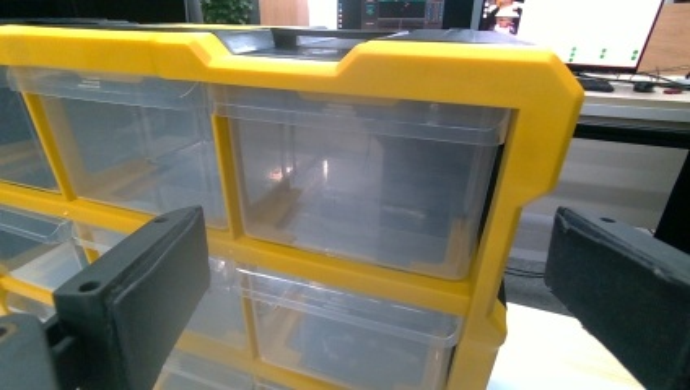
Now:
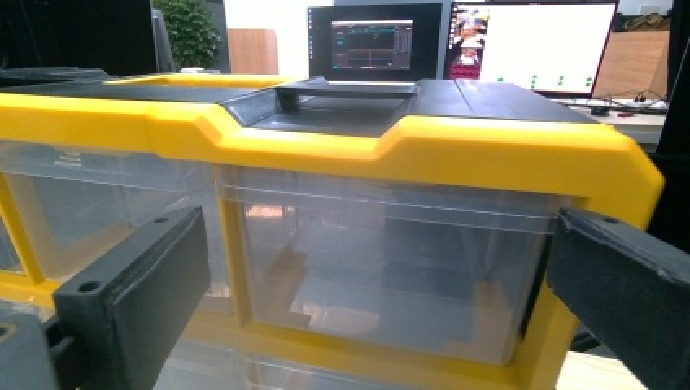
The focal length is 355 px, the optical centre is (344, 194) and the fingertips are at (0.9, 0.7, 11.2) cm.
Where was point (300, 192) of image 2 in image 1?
[280, 108]
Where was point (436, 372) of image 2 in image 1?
[401, 285]
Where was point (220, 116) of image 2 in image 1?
[212, 42]
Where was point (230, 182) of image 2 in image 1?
[221, 101]
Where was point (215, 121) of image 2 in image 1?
[207, 46]
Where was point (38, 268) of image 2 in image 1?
[71, 188]
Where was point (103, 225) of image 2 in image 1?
[126, 157]
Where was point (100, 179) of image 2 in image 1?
[115, 100]
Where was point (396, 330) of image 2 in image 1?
[370, 249]
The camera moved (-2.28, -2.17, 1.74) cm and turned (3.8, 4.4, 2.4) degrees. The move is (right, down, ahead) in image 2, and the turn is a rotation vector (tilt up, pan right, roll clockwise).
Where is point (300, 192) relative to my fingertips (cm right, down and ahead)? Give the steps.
Match in image 1: (280, 108)
Lens distortion: small
Corrected for the turn = (280, 108) rotated by (-3.8, -4.4, -2.4) degrees = (249, 135)
Shift in y = 135 − 192 = -57 px
Pixels from centre = 135 − 194 = -59 px
Depth = (focal length × move down − pixels from centre × move ahead) / shift = (355 × (-2.17) − (-59) × 1.74) / (-57) = (-770.35 − (-102.66)) / (-57) = -667.69 / (-57) = 11.7 cm
Right of the camera = (x − centre x) × depth / focal length = (300 − 344) × 11.7 / 355 = -1.5 cm
Down from the camera = (y − centre y) × depth / focal length = (192 − 194) × 11.7 / 355 = -0.1 cm
Offset = (right, down, depth) − fingertips = (-1.5, -0.1, 11.7) − (0.9, 0.7, 11.2) = (-2.4, -0.8, 0.5) cm
Would the fingertips close on that exact spot? maybe
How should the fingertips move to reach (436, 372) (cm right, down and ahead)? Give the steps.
Match in image 1: (401, 285)
Lens distortion: small
Corrected for the turn = (401, 285) rotated by (-3.8, -4.4, -2.4) degrees = (378, 308)
Shift in y = 308 − 372 = -64 px
Pixels from centre = 308 − 194 = 114 px
Depth = (focal length × move down − pixels from centre × move ahead) / shift = (355 × (-2.17) − 114 × 1.74) / (-64) = (-770.35 − 198.36) / (-64) = -968.71 / (-64) = 15.1 cm
Right of the camera ≈ 4.0 cm
Down from the camera ≈ 7.7 cm
Offset = (right, down, depth) − fingertips = (4.0, 7.7, 15.1) − (0.9, 0.7, 11.2) = (3.1, 7.0, 3.9) cm
Would the fingertips close on that exact spot? no
